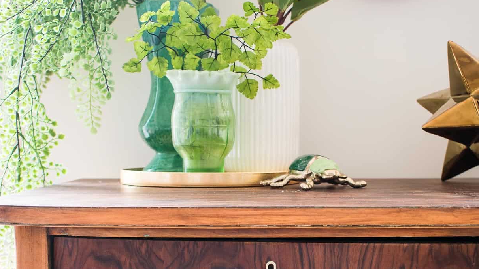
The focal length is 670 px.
object length the gold tray at 192,178: 232 millimeters.
the white ribbed vase at 268,117 tip-to-tip length: 202 millimeters.
the green glass vase at 203,118 max extent: 139 millimeters.
the white ribbed vase at 268,117 aperture needed: 103 millimeters.
